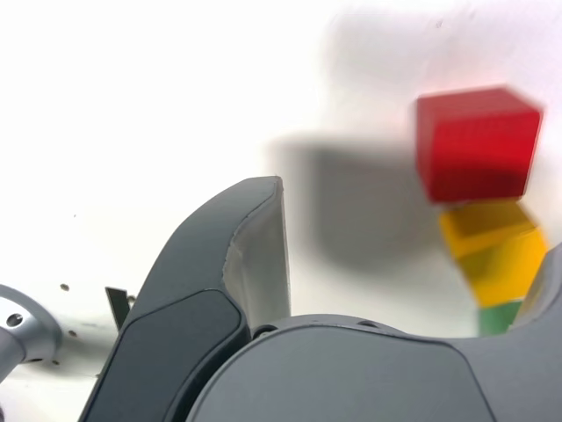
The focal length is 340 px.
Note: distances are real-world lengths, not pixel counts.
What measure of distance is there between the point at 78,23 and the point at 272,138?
0.120m

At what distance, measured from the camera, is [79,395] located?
40.7cm

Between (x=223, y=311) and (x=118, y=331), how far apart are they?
1.000 feet

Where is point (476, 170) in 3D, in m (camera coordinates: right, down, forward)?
(0.086, -0.018, 0.148)

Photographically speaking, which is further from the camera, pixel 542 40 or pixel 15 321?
pixel 15 321

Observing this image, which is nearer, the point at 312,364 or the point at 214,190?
the point at 312,364

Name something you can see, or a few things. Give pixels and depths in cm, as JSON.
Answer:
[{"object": "green cube", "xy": [500, 317], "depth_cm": 22.3}, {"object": "red cube", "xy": [476, 143], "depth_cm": 14.2}, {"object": "yellow cube", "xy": [493, 251], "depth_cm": 16.7}]

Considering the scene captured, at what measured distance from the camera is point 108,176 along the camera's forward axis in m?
0.231

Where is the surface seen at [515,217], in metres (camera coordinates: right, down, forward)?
(0.120, 0.003, 0.171)

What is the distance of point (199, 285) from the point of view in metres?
0.076

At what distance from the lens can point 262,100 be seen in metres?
0.186

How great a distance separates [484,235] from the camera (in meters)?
0.172

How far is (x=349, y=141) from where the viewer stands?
0.190m

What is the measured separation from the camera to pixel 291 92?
0.182 m

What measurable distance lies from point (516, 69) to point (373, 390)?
17.2cm

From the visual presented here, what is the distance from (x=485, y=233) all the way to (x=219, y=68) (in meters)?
0.162

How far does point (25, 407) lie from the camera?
0.449 meters
